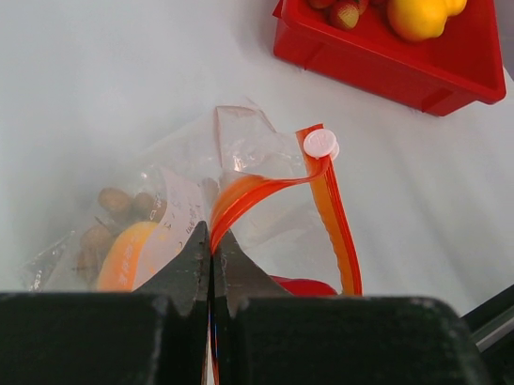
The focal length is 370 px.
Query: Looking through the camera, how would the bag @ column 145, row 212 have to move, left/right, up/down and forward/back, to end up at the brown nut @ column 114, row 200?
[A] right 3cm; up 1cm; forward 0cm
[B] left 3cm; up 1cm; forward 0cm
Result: [B]
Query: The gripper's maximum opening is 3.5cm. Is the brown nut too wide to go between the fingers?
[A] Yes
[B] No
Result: [B]
